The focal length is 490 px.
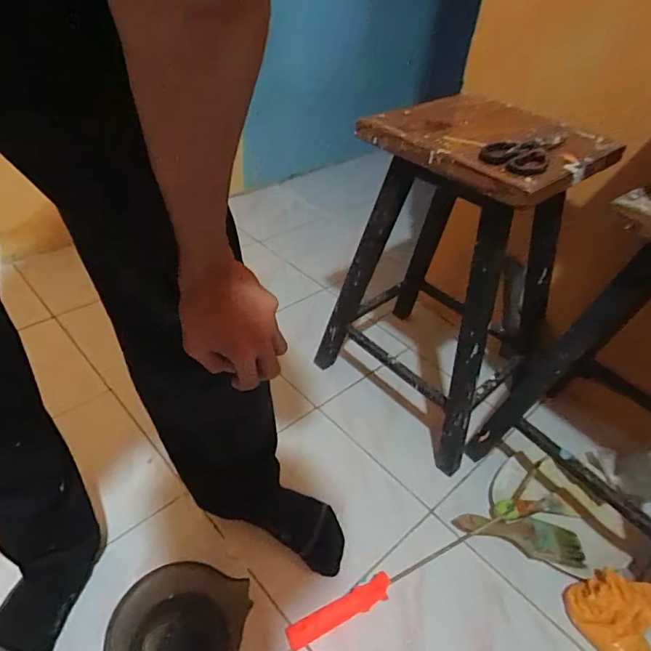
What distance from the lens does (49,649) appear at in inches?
25.43

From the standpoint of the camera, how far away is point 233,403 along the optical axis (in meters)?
0.681

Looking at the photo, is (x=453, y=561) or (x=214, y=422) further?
(x=453, y=561)

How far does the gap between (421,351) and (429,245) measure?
25.9 centimetres

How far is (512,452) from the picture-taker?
0.953 m

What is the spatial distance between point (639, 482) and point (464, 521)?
387mm

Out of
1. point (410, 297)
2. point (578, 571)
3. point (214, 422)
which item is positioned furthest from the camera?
point (410, 297)

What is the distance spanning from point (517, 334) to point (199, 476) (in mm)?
686

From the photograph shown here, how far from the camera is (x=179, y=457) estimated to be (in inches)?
28.64

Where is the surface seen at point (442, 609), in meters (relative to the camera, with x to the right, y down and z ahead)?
(0.177, 0.428, 0.739)

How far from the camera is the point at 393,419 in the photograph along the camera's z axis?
1.032 meters

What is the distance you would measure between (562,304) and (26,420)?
86.4 centimetres

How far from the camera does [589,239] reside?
0.860 meters

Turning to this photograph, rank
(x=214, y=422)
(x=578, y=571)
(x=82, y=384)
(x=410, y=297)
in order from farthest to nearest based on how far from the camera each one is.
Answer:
(x=410, y=297) → (x=82, y=384) → (x=578, y=571) → (x=214, y=422)

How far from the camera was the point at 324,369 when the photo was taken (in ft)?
3.699

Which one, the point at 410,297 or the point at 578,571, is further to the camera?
the point at 410,297

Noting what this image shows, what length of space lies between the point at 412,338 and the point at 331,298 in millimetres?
276

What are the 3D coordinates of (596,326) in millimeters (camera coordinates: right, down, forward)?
(481, 2, 869)

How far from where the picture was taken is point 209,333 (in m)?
0.450

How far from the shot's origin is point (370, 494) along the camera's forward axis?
2.957 feet

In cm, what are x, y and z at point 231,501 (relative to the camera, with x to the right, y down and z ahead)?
(-13.6, 25.5, 70.9)

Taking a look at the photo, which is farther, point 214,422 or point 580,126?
point 580,126

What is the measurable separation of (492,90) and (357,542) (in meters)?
0.876
